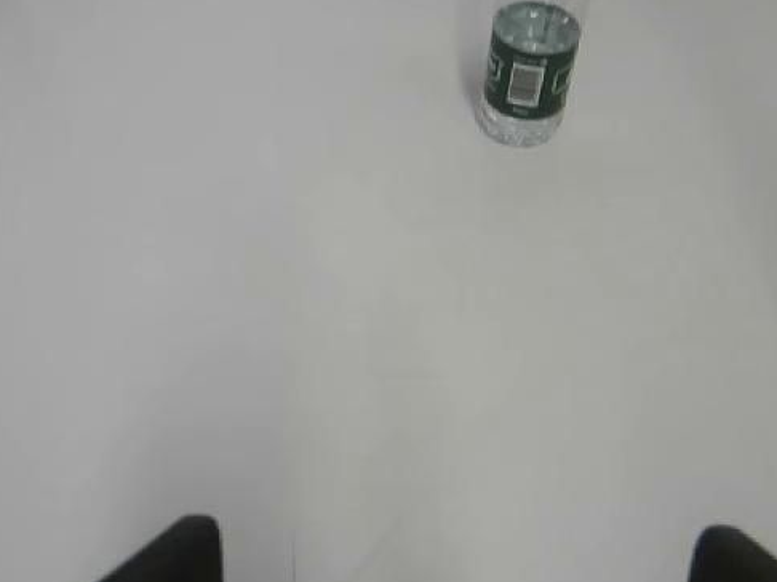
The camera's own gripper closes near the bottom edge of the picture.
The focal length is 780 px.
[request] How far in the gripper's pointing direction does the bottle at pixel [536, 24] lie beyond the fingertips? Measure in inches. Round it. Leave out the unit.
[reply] 17
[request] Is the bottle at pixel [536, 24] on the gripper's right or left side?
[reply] right
